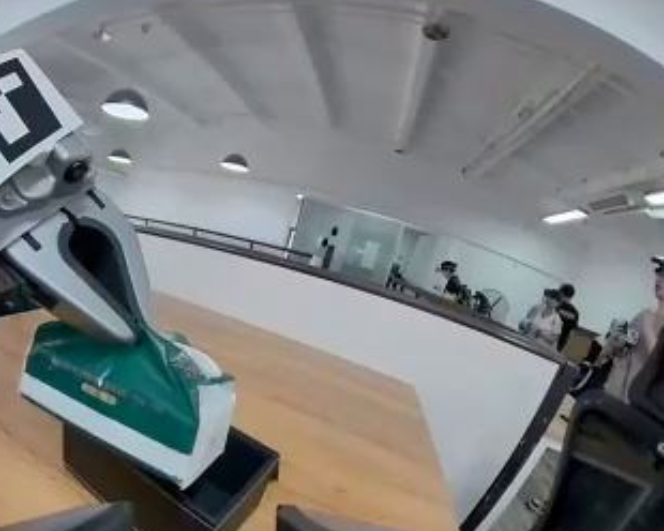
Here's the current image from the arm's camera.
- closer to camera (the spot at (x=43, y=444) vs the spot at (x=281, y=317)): The spot at (x=43, y=444).
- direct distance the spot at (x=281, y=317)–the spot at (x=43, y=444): 2.9 feet.
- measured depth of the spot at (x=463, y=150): 20.0 feet.
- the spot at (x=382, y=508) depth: 1.3 feet.
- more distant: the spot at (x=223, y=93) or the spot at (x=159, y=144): The spot at (x=159, y=144).
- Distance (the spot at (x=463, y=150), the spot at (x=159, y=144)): 19.5 feet.
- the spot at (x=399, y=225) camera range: 21.5 feet.
